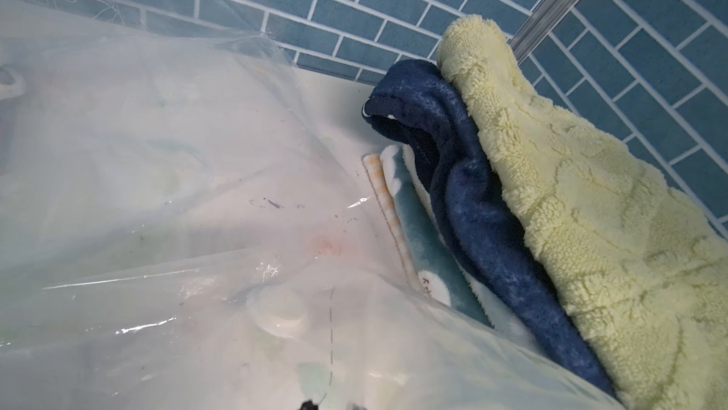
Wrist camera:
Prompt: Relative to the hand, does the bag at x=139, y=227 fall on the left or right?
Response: left

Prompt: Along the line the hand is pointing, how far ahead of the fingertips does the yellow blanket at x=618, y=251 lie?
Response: 0.124 meters

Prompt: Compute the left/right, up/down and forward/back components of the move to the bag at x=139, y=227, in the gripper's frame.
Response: left: 0.164 meters, down: 0.026 meters and forward: 0.174 meters

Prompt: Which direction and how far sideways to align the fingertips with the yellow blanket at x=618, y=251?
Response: right: 0.198 meters

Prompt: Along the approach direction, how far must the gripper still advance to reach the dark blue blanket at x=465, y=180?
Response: 0.201 meters

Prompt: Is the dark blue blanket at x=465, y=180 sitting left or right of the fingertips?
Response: right

